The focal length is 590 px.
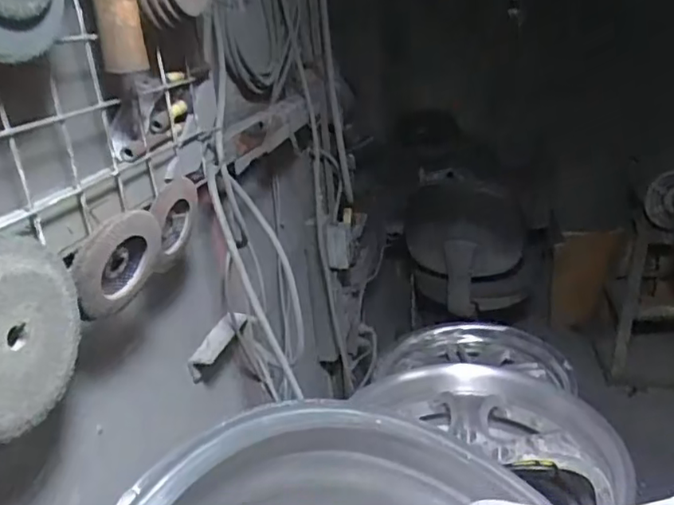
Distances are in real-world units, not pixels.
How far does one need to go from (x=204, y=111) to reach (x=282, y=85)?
440 millimetres

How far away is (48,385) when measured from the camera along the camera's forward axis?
405 millimetres

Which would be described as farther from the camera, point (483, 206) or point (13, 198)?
point (483, 206)

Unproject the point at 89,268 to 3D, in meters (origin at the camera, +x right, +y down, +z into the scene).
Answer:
(-0.181, 0.011, 0.432)

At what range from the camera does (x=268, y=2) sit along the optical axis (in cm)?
102.0

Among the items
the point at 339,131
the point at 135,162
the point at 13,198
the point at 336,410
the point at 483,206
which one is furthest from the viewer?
the point at 483,206

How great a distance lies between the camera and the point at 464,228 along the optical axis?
1.665 meters

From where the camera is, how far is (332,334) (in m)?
1.363

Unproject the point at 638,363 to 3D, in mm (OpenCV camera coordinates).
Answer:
(932, 343, 1826)

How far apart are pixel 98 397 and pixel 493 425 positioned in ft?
2.520

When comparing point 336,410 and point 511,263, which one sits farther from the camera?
point 511,263

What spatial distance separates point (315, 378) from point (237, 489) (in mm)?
1019

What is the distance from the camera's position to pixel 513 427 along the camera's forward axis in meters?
1.081

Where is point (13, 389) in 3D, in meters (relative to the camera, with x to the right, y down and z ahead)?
(-0.207, 0.088, 0.378)

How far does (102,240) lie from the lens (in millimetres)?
438

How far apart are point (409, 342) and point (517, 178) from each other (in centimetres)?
60.1

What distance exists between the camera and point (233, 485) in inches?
16.06

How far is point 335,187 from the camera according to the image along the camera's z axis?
1.261 metres

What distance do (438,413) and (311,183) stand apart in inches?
20.41

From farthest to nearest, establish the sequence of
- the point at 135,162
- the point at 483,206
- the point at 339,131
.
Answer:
the point at 483,206, the point at 339,131, the point at 135,162

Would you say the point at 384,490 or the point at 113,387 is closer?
the point at 384,490

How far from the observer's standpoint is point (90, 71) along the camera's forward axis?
47.2 cm

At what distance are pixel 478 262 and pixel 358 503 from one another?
4.197 feet
